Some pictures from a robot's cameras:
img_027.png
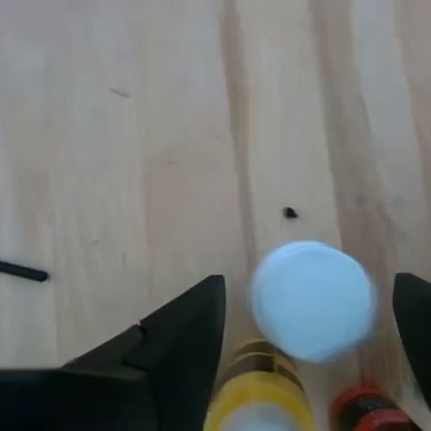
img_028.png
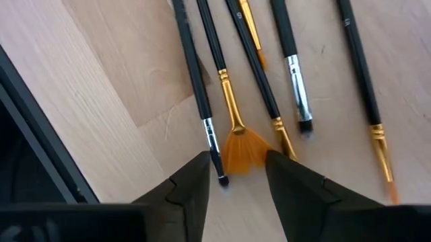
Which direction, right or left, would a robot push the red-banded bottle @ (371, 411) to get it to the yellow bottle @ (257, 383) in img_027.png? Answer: left
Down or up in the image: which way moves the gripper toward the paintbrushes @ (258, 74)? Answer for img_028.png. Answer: up
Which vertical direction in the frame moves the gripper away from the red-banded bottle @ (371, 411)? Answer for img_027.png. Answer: up
